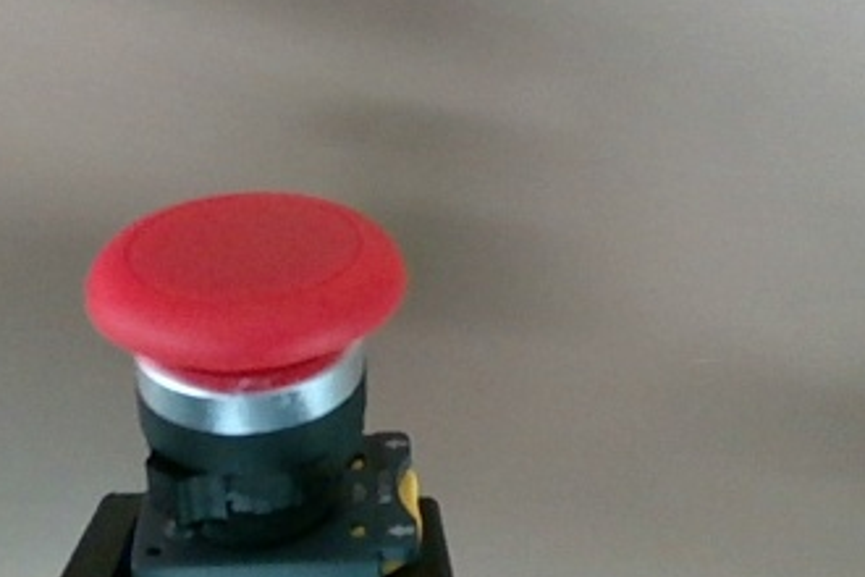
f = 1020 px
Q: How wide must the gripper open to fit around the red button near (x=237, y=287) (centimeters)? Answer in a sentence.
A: The width across the red button near (x=237, y=287) works out to 4.0 centimeters.
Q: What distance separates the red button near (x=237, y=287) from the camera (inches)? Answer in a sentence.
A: The red button near (x=237, y=287) lies at roughly 4.9 inches from the camera.
